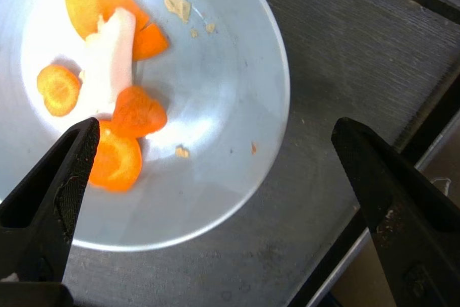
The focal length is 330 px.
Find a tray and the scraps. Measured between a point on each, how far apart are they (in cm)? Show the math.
Tray: pixel (347, 59), depth ≈ 15.3 cm
Scraps: pixel (118, 161), depth ≈ 14.8 cm
Difference in the image plane ≈ 11.7 cm
Depth difference = 15.3 − 14.8 = 0.5 cm
Distance = √(difference in the image plane² + depth difference²) = √(11.7² + 0.5²) = 11.7 cm
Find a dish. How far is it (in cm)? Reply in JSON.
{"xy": [195, 86], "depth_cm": 15.7}
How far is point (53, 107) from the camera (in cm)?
15.0
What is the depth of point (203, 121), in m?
0.162
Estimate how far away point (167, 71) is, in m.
0.155
